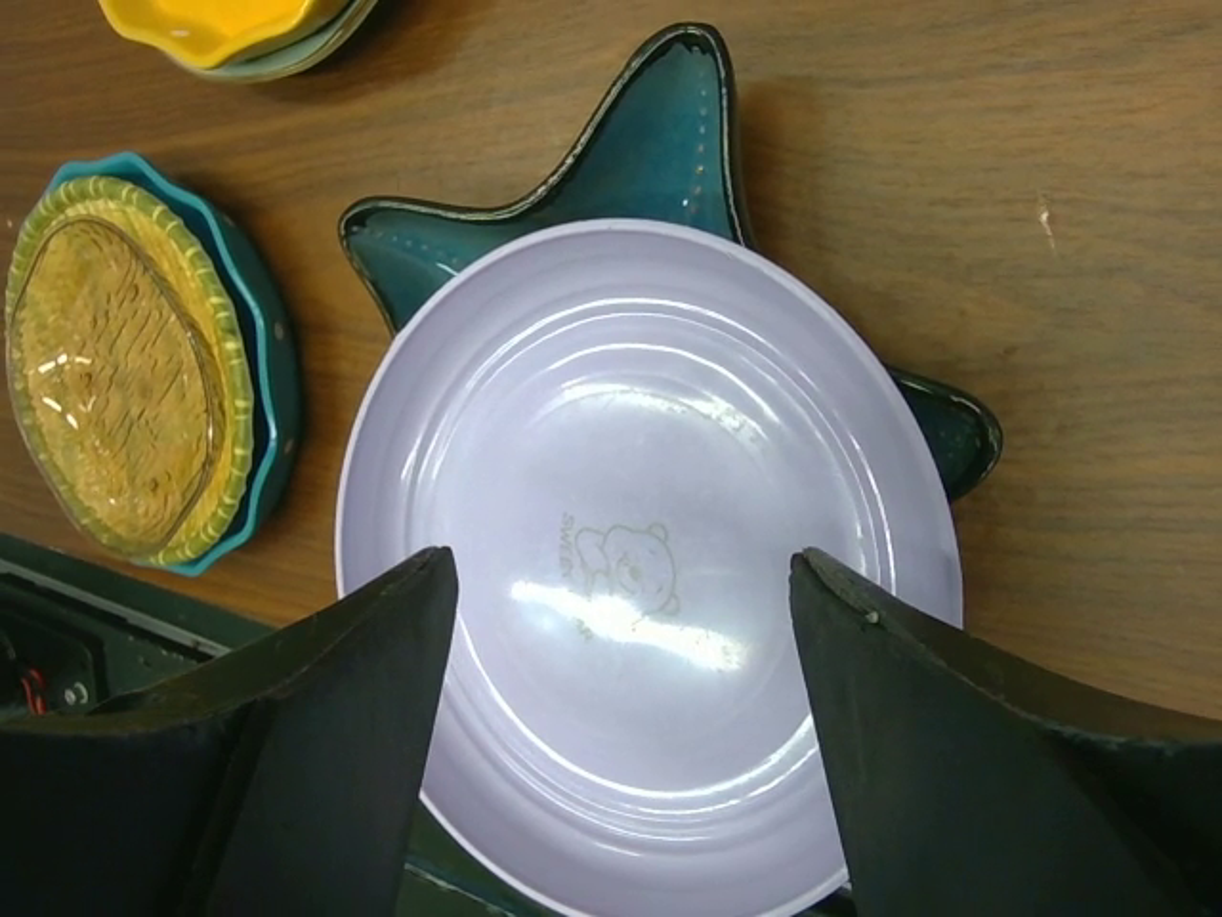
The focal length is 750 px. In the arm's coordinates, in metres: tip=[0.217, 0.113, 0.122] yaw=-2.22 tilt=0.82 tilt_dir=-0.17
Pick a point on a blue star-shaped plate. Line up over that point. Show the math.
Blue star-shaped plate: pixel (655, 153)
Spot straight below the gripper: (733, 496)
Gap right in the image ≈ -0.025 m
Gap up in the image ≈ 0.094 m
Image right, in the arm's axes = (cos(yaw), sin(yaw)) = (cos(-2.22), sin(-2.22)) = (-0.605, -0.797)
Image up, in the arm's axes = (-sin(yaw), cos(yaw)) = (0.797, -0.605)
Move = gap right * image right + gap up * image up = -0.025 * (-0.605, -0.797) + 0.094 * (0.797, -0.605) = (0.090, -0.037) m
New position = tip + move = (0.217, 0.113) + (0.090, -0.037) = (0.307, 0.076) m
Distance to move = sqrt(0.090^2 + (-0.037)^2) = 0.097 m
Already lined up (within 0.02 m)? 0.097 >= 0.02, so no
